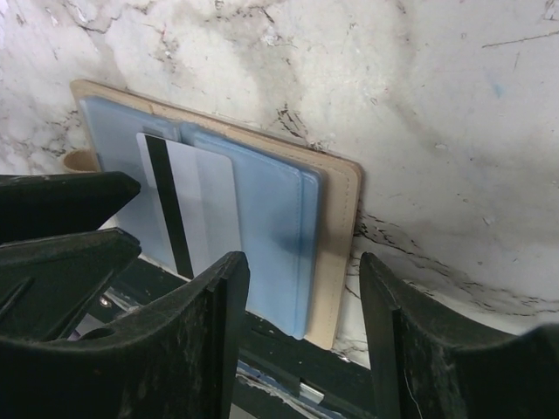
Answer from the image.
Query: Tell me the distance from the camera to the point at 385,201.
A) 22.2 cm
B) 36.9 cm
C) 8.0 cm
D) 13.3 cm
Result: D
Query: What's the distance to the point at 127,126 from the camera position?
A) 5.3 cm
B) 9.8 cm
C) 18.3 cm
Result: C
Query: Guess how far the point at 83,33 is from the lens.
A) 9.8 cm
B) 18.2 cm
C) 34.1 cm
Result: B
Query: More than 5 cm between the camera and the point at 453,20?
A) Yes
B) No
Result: A
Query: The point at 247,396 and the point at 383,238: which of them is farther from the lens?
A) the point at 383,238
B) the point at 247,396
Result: B
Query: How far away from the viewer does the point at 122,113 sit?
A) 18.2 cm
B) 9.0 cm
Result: A
